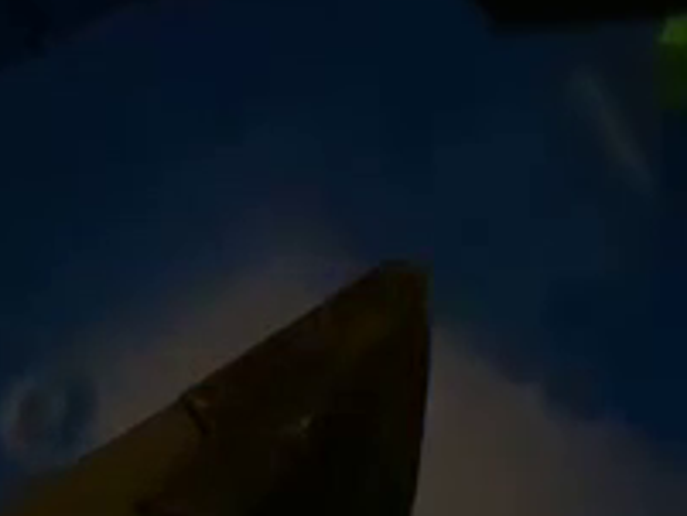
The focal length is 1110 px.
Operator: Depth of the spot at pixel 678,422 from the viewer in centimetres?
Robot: Relative to the camera, the spot at pixel 678,422 sits at a depth of 25.2 centimetres.
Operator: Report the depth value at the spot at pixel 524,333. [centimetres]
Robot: The spot at pixel 524,333 has a depth from the camera of 27.4 centimetres.
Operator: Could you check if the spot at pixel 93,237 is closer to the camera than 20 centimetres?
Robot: no
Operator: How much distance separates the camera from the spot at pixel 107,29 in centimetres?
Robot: Looking through the camera, the spot at pixel 107,29 is about 35.9 centimetres away.
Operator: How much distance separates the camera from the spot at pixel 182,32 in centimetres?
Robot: The range from the camera to the spot at pixel 182,32 is 35.1 centimetres.
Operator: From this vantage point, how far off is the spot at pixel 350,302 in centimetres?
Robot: From where the picture was taken, the spot at pixel 350,302 is about 10.0 centimetres away.
